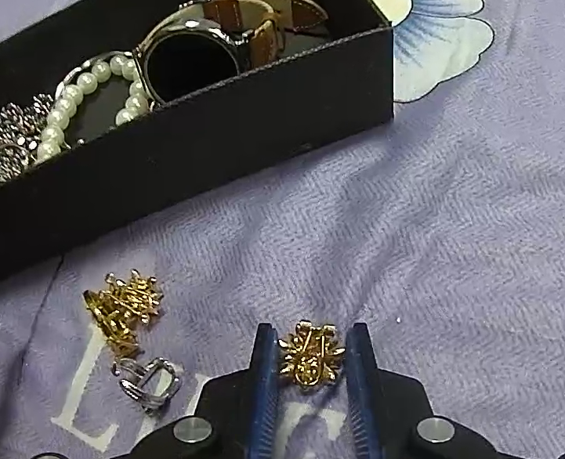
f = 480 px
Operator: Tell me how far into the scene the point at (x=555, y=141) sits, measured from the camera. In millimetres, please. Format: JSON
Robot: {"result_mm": 141}
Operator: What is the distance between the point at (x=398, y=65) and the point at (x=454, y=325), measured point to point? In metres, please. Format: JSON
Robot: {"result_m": 0.104}
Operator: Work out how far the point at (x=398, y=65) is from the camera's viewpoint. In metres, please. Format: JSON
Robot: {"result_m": 0.175}
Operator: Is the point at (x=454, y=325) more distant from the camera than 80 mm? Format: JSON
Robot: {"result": true}
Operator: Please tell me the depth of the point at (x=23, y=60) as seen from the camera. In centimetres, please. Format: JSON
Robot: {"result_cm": 18.8}
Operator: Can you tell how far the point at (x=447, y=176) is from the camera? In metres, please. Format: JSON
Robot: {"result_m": 0.144}
